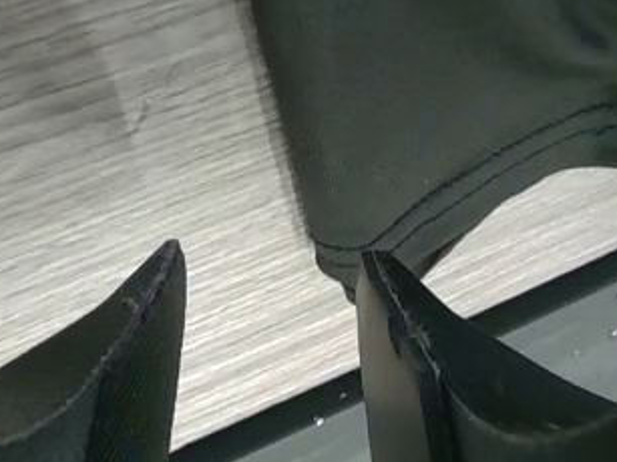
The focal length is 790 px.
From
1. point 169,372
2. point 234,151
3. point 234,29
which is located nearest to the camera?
point 169,372

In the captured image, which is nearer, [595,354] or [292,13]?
[292,13]

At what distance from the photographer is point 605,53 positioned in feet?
0.595

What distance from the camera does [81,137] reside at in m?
0.147

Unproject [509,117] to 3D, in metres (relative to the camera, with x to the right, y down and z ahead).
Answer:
(0.048, -0.027, 0.187)

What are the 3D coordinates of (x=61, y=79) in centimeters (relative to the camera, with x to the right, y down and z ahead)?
(-4.4, -2.7, 13.7)

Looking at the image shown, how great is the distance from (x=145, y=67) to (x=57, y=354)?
66 millimetres

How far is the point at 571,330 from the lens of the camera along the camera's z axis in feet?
0.965

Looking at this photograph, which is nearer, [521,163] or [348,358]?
[521,163]

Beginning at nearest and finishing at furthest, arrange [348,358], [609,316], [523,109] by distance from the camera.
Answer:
1. [523,109]
2. [348,358]
3. [609,316]

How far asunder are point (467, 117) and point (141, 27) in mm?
80

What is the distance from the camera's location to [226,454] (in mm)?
248

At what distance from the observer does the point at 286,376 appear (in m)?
0.232

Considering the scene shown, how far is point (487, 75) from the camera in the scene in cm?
17.5

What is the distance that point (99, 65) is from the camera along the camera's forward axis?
0.456ft

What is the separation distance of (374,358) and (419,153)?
0.071 metres

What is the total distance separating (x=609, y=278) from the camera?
0.935 feet

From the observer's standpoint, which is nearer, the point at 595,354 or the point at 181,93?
the point at 181,93

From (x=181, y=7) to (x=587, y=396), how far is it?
0.096 m

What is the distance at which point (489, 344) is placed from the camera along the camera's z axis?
0.098m

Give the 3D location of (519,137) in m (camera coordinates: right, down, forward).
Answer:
(0.052, -0.023, 0.193)

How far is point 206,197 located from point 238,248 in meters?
0.020

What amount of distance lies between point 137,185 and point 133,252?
0.019 m
